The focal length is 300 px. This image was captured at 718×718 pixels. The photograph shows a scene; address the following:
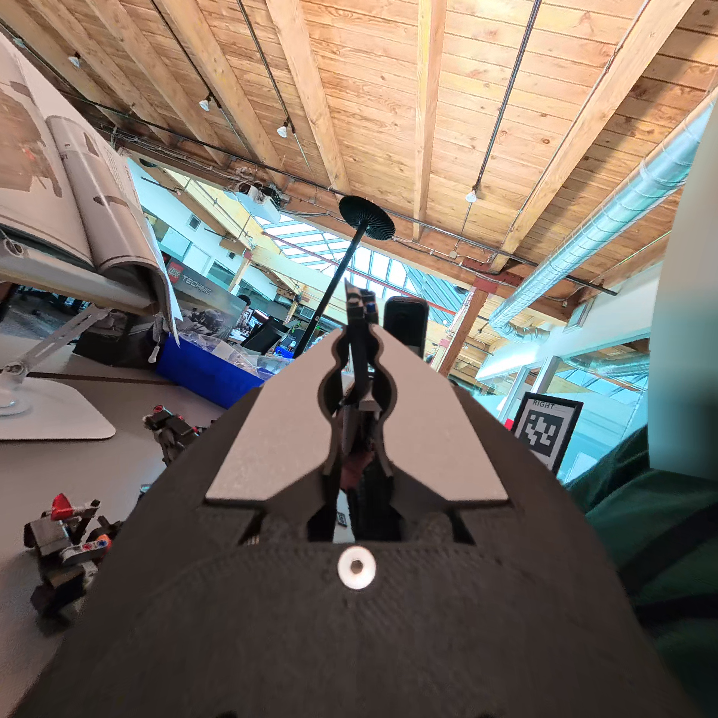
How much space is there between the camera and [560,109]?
2305 mm

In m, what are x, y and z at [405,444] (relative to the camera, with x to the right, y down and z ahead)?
(0.012, 0.021, 0.075)

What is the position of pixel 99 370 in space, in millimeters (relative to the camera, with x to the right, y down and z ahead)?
(-495, 22, 575)

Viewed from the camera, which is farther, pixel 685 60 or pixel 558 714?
pixel 685 60

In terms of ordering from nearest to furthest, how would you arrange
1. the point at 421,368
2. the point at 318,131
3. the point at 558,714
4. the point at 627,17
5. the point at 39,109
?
the point at 558,714 < the point at 421,368 < the point at 39,109 < the point at 627,17 < the point at 318,131

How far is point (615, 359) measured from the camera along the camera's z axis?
3.964m

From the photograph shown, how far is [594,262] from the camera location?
3622mm

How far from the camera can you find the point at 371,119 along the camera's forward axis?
3.184m

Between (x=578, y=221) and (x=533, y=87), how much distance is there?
1496 millimetres

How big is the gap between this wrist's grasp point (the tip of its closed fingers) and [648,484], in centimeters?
28.5

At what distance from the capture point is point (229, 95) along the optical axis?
3547mm

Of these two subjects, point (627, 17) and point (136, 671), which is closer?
point (136, 671)

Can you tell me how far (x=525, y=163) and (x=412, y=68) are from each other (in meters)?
1.314

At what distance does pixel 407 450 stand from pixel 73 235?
1.316ft

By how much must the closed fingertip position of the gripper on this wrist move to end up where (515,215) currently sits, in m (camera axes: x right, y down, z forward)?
(1.844, -1.666, 3.390)

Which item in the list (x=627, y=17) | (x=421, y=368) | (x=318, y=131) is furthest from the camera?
(x=318, y=131)

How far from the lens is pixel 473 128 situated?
9.104ft

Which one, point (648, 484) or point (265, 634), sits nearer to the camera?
point (265, 634)

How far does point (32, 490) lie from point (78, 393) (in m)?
0.240

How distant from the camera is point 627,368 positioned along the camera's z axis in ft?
12.502

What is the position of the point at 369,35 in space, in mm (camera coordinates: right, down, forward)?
(86, -2612, 2431)

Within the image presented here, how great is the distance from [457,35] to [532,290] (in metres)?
2.260

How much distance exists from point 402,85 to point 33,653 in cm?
368.0

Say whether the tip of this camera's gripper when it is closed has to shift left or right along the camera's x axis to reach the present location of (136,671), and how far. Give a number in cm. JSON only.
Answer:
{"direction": "left", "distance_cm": 2.9}

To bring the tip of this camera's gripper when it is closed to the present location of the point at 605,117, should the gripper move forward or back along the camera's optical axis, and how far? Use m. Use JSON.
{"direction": "forward", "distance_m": 1.808}

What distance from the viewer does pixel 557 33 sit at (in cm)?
190.8

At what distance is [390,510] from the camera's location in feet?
0.711
